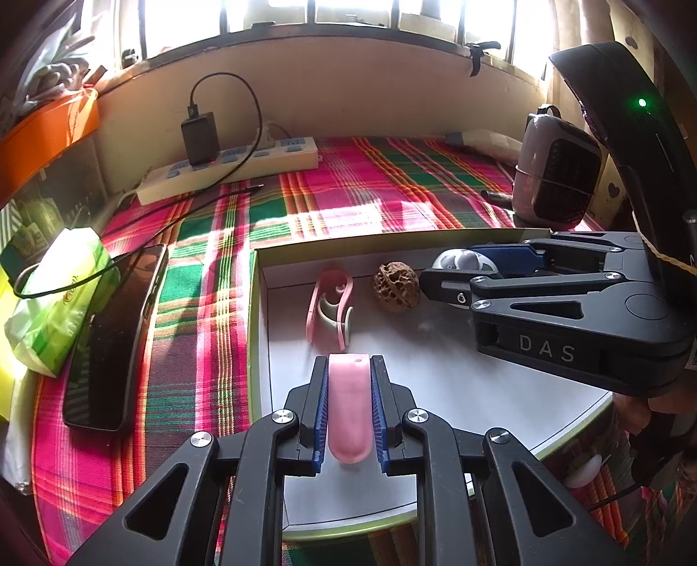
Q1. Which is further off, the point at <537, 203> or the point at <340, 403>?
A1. The point at <537, 203>

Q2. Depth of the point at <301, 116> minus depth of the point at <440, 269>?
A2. Approximately 0.221 m

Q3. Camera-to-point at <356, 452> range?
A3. Approximately 0.091 m

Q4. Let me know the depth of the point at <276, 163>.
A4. Approximately 0.291 m

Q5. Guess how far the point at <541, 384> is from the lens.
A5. Approximately 0.129 m

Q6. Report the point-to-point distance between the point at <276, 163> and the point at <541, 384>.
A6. Approximately 0.340 m

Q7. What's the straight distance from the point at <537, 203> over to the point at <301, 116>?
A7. Approximately 0.366 m

